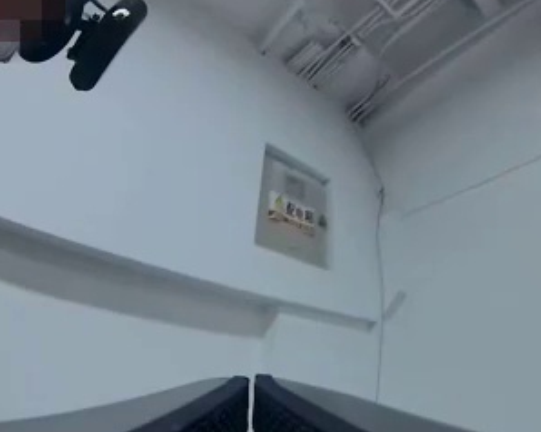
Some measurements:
### Find out if the surface at <140, 89> is farther than 9 feet from the camera
Reply YES or NO.
NO

### What's the camera depth reading for the surface at <336, 184>? (in feet) Digits only.
5.5

### Please report the distance between the lens and the surface at <4, 218>. (in feet) Digits only.
2.0

### In the actual world, the surface at <447, 124> is how far from the surface at <240, 186>? (in feet) Digits only.
4.8

### I'd like the distance from the camera to the surface at <447, 124>. (in feet) Digits only.
5.3

